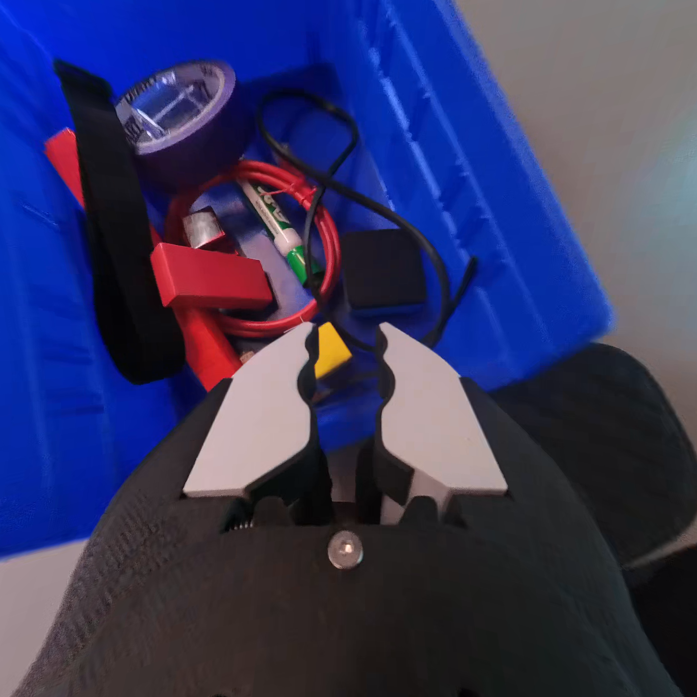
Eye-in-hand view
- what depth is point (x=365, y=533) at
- 5.1 centimeters
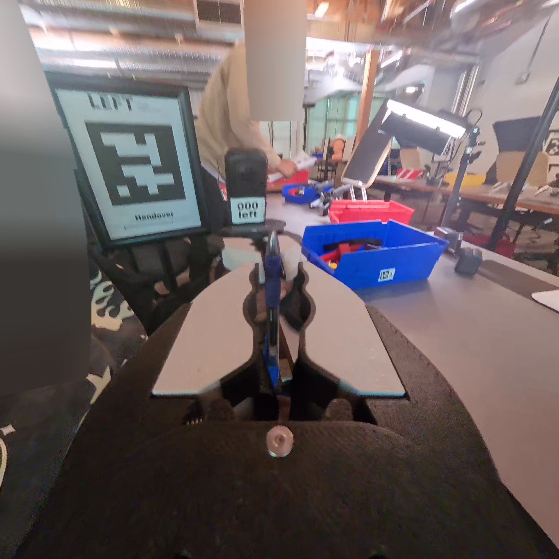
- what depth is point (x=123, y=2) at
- 314.5 centimeters
